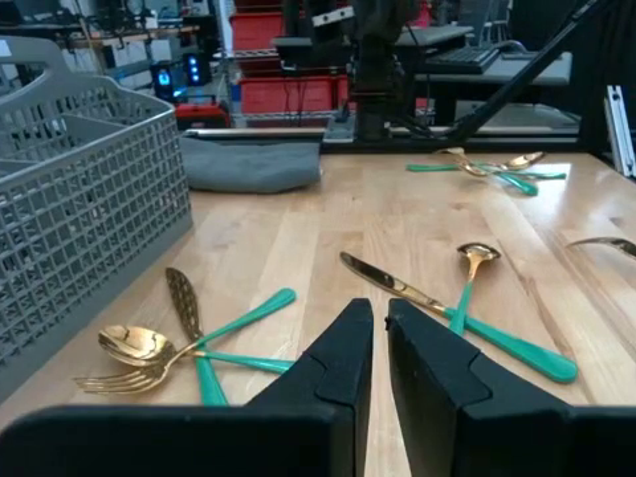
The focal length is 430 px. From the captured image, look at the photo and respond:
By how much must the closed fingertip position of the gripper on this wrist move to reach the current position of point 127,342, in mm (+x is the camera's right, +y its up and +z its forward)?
(-149, -52, 196)

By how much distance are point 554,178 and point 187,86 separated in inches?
188.58

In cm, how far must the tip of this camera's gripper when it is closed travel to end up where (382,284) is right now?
27.2

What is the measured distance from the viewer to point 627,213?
1.561 feet

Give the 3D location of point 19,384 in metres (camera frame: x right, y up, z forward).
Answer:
(-0.201, -0.099, 0.299)

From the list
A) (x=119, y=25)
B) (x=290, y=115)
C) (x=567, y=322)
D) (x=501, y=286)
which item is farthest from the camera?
(x=119, y=25)

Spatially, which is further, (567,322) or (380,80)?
(380,80)

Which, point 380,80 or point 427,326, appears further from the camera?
point 380,80

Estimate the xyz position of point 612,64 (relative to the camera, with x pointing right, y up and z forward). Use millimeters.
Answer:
(443, 262, 613)

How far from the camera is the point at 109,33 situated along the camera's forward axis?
4288 mm

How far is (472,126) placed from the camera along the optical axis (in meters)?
0.69

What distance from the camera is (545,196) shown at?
53.3 cm

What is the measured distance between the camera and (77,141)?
453 mm

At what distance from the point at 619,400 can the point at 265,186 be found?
0.45 m

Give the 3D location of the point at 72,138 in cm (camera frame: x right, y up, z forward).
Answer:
(-25.1, 10.3, 45.5)

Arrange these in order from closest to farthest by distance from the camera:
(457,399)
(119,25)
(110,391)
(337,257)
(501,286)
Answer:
(457,399), (110,391), (501,286), (337,257), (119,25)

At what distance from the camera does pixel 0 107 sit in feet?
1.38

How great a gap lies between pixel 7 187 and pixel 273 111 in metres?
2.49

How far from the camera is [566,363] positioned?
278 millimetres

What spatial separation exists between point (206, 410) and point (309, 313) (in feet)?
1.05

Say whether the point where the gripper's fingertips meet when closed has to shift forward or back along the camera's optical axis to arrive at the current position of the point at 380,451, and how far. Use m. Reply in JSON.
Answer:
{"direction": "forward", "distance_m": 0.129}

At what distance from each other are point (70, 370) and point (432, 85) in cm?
100.3

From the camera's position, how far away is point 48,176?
305 millimetres

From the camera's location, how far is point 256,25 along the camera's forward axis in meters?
2.43

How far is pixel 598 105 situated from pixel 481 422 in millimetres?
760

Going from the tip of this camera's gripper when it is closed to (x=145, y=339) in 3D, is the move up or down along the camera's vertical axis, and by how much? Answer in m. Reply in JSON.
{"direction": "down", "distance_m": 0.051}

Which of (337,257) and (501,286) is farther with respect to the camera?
(337,257)
